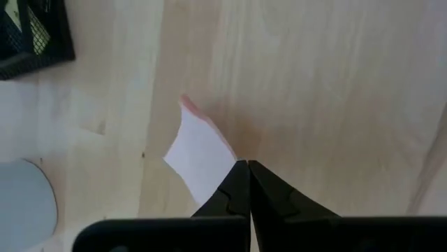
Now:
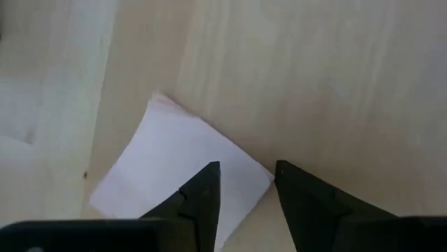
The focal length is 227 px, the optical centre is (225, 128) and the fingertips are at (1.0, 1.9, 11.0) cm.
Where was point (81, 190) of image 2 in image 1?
[141, 166]
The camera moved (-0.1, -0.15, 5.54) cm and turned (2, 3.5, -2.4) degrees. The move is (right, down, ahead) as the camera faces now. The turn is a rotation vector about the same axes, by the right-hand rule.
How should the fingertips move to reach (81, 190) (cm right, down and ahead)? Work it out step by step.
In image 1: (141, 166)
Lens distortion: small
With the camera's turn undone = (141, 166) rotated by (-2, -3.5, 2.4) degrees = (123, 171)
Disparity in x = 123 - 81 = 42 px
Pixels from centre = 123 - 225 = -102 px
Depth = (focal length * move right - pixels from centre * move ahead) / disparity = (227 * (-0.1) - (-102) * 5.54) / 42 = (-22.7 - (-565.08)) / 42 = 542.38 / 42 = 12.9 cm
Right of the camera = (x - centre x) * depth / focal length = (81 - 225) * 12.9 / 227 = -8.2 cm
Down from the camera = (y - centre y) * depth / focal length = (190 - 128) * 12.9 / 227 = 3.5 cm
Offset = (right, down, depth) - fingertips = (-8.2, 3.5, 12.9) - (1.0, 1.9, 11.0) = (-9.2, 1.6, 1.9) cm
Would closing now pinch that exact spot? no
